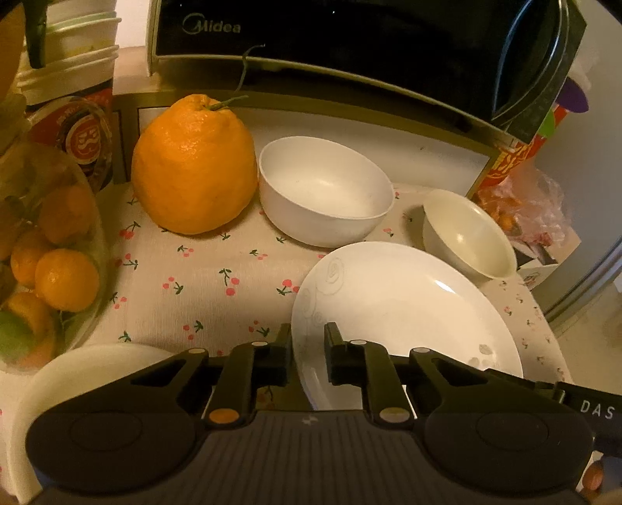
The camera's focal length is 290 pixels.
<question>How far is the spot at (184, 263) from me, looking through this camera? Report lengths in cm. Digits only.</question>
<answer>18.5</answer>
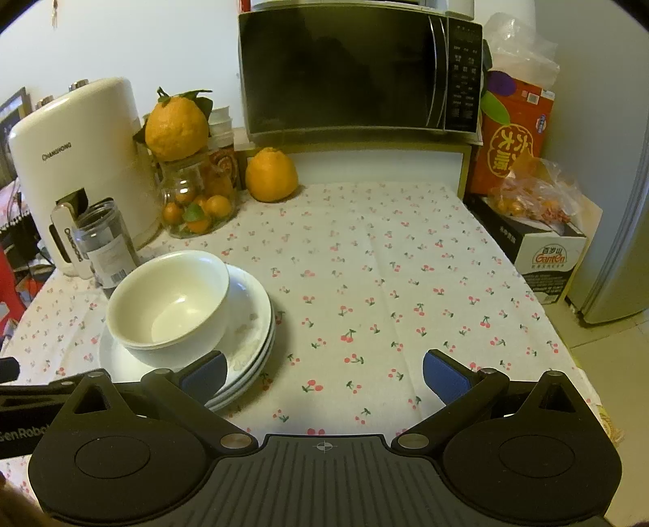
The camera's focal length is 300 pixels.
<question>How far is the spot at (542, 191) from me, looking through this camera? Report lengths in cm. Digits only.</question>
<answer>54.1</answer>
